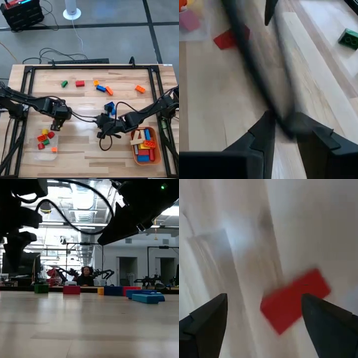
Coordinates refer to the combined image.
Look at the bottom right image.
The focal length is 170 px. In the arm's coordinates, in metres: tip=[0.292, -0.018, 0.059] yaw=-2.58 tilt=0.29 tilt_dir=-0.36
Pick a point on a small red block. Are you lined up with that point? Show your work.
Small red block: pixel (295, 300)
Spot straight below the gripper: (269, 285)
Gap right in the image ~ 0.024 m
Gap up in the image ~ -0.011 m
Image right, in the arm's axes = (cos(yaw), sin(yaw)) = (cos(-2.58), sin(-2.58)) = (-0.846, -0.533)
Image up, in the arm's axes = (-sin(yaw), cos(yaw)) = (0.533, -0.846)
Move = gap right * image right + gap up * image up = 0.024 * (-0.846, -0.533) + (-0.011) * (0.533, -0.846) = (-0.026, -0.003) m
Goal = tip + move = (0.292, -0.018) + (-0.026, -0.003) = (0.266, -0.021) m
Length of the move = sqrt((-0.026)**2 + (-0.003)**2) = 0.026 m
Lined up (within 0.02 m)? 0.026 >= 0.02, so no
